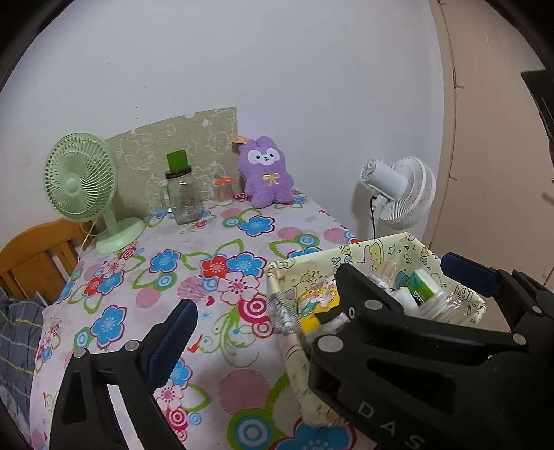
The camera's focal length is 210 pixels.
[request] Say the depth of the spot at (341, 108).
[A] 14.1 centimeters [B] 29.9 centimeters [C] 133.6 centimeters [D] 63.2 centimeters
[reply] D
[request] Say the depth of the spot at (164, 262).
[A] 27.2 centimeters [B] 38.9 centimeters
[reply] B
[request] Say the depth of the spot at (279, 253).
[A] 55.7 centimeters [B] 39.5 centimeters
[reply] B
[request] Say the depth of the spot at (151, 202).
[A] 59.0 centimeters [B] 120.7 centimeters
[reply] A
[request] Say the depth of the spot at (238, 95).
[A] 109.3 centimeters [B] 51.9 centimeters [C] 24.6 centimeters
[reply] B
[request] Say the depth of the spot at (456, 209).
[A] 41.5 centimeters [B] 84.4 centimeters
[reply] B
